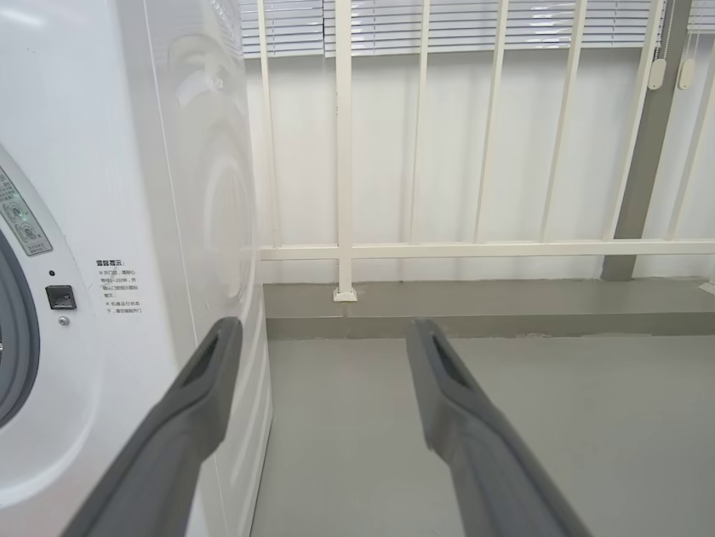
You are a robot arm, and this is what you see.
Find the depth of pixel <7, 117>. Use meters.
0.264m

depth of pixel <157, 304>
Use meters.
0.314m

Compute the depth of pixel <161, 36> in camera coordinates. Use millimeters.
320mm

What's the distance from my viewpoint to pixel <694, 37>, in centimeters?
128.1cm

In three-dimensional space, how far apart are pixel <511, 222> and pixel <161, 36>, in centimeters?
122.1cm

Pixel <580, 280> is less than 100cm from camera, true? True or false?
false

